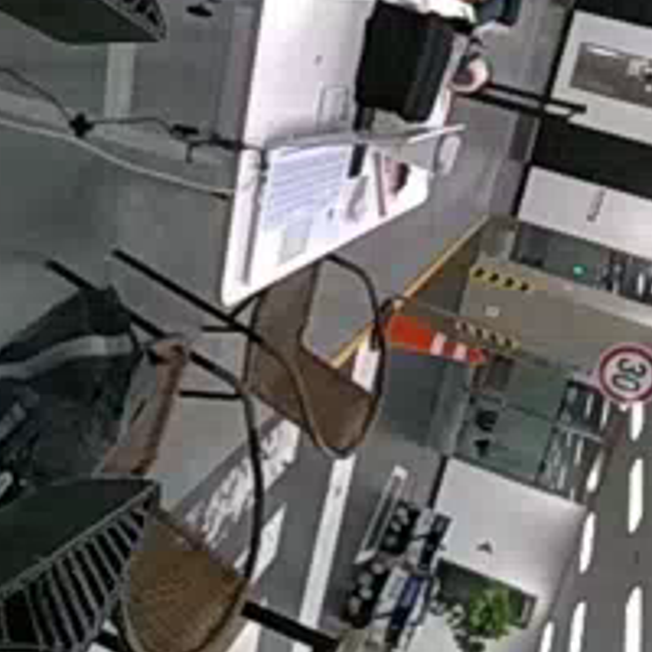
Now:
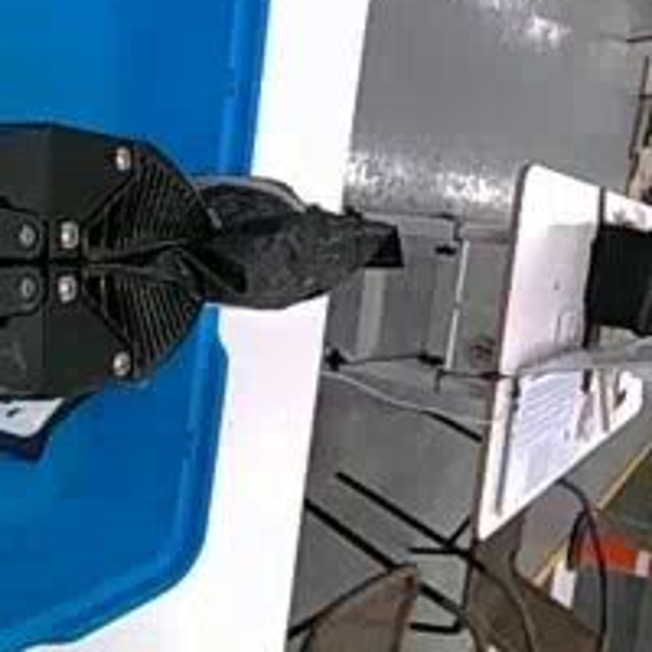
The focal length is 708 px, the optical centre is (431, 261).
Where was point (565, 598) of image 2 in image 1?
[367, 375]
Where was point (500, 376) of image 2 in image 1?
[244, 146]
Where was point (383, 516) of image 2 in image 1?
[171, 296]
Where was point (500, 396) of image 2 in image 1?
[244, 166]
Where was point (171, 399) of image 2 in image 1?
out of view
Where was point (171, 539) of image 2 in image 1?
out of view
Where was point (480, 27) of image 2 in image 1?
out of view
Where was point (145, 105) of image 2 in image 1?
out of view
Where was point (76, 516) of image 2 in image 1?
out of view
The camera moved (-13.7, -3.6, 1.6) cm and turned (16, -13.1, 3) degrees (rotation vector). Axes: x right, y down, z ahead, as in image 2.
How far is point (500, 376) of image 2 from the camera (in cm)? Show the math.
Same point in image 1: (244, 146)
Lens distortion: small
Corrected for the turn = (244, 146) rotated by (-16, 13.1, -3) degrees = (411, 352)
Disparity in x = 411 - 500 = -89 px
Pixels from centre = 411 - 431 = -20 px
Depth = (focal length * move right - pixels from centre * move ahead) / disparity = (708 * (-13.7) - (-20) * 1.6) / (-89) = (-9699.6 - (-32)) / (-89) = -9667.6 / (-89) = 108.6 cm
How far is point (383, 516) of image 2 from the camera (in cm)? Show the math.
Same point in image 1: (171, 296)
Lens distortion: small
Corrected for the turn = (171, 296) rotated by (-16, 13.1, -3) degrees = (342, 505)
Disparity in x = 342 - 383 = -41 px
Pixels from centre = 342 - 431 = -89 px
Depth = (focal length * move right - pixels from centre * move ahead) / disparity = (708 * (-13.7) - (-89) * 1.6) / (-41) = (-9699.6 - (-142.4)) / (-41) = -9557.2 / (-41) = 233.1 cm
